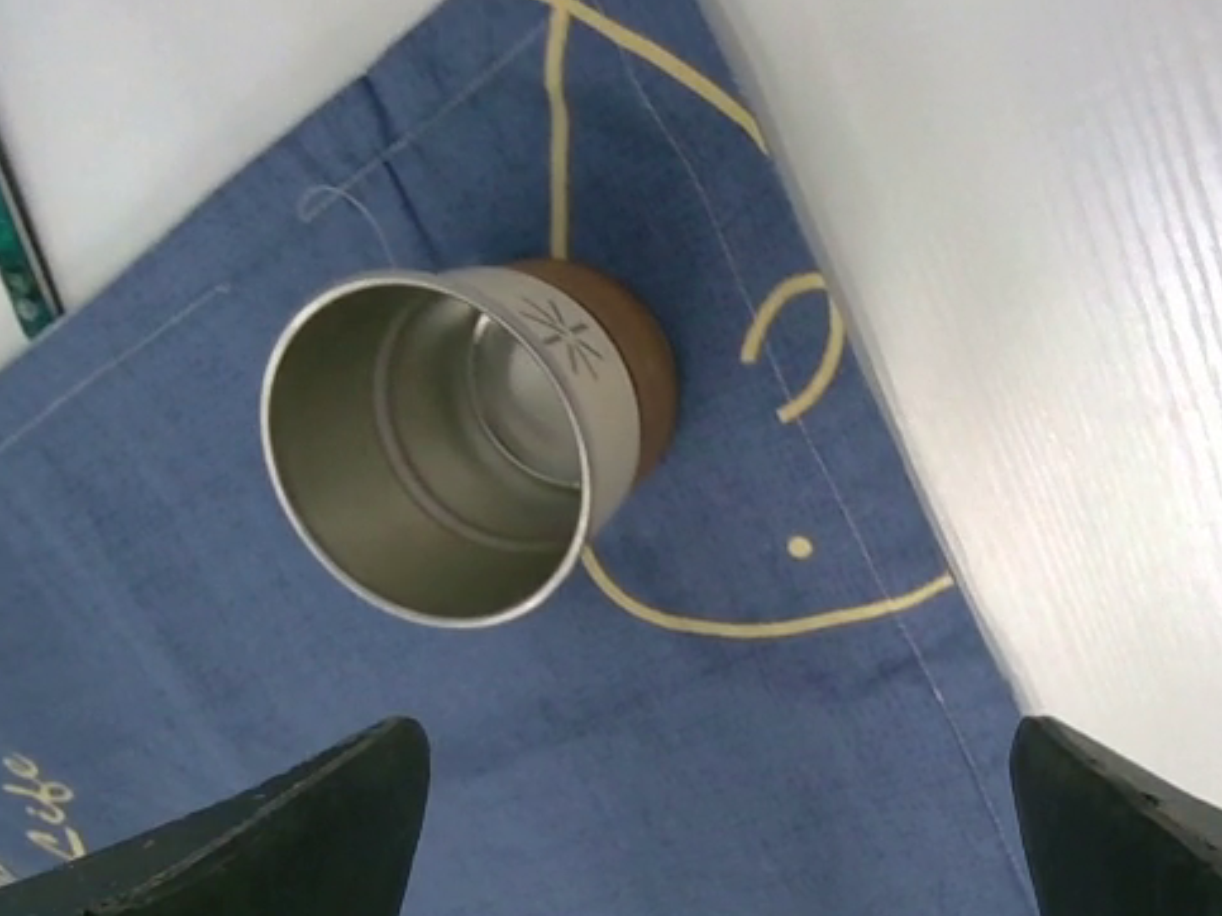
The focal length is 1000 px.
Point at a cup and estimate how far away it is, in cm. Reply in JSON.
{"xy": [464, 421], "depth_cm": 27.9}
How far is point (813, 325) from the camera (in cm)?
25.5
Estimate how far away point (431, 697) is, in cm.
33.5
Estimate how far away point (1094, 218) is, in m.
0.234
